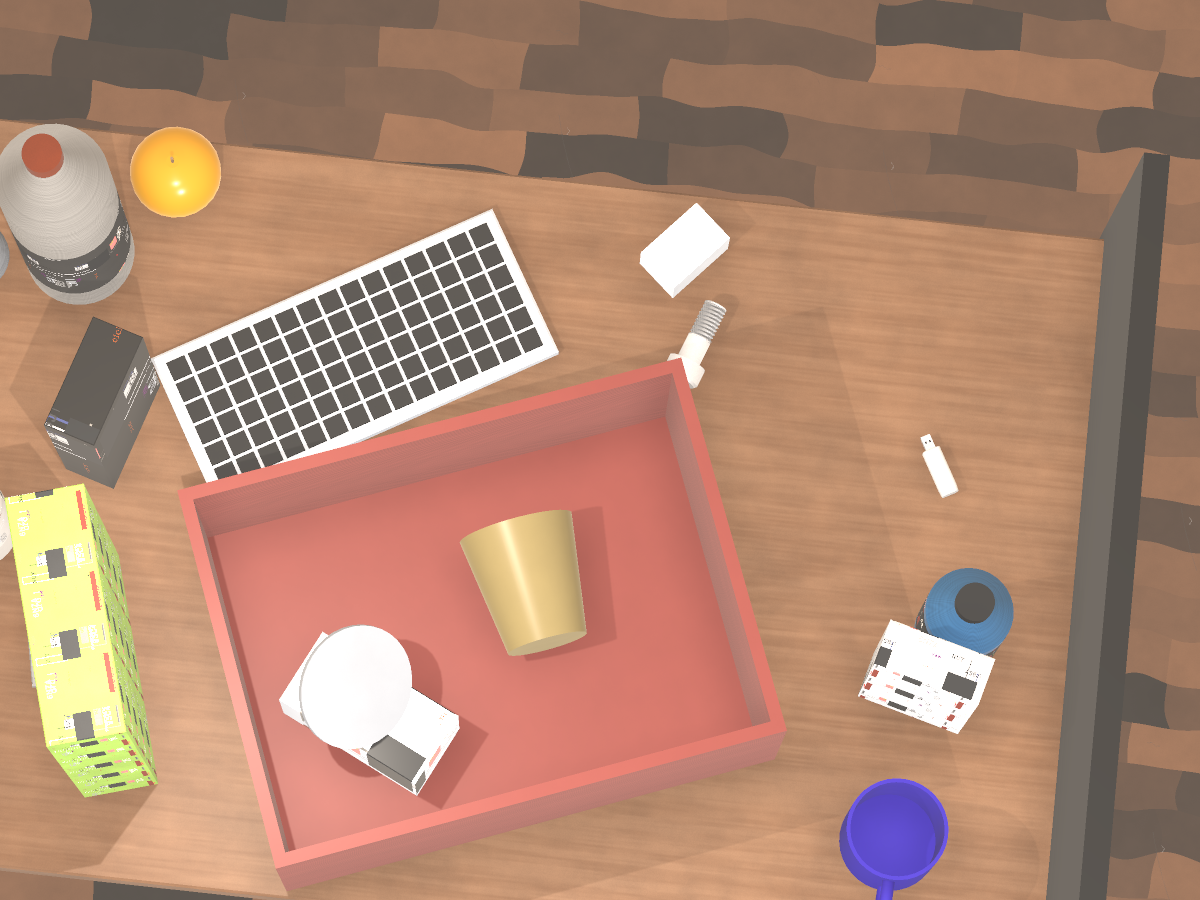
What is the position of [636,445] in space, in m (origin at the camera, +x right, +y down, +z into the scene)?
(0.029, -0.004, 3.710)

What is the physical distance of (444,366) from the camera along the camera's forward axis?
3.709 m

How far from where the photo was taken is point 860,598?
3693 millimetres

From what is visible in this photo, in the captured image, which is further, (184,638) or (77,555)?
(184,638)

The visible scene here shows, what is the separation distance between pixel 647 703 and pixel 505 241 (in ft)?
1.286

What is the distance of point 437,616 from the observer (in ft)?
12.075

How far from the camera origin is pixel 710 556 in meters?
3.641

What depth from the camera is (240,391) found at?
12.135 feet

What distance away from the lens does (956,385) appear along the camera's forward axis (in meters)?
3.728

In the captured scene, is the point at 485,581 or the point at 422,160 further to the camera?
the point at 422,160

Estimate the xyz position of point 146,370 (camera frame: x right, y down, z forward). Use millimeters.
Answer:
(-356, -62, 3620)

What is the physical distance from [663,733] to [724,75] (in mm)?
1073

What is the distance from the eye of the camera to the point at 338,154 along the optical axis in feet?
14.871

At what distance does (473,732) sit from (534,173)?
100.2 centimetres

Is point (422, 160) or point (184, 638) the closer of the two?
point (184, 638)

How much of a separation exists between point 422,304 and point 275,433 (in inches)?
6.22

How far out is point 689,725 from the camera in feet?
12.032
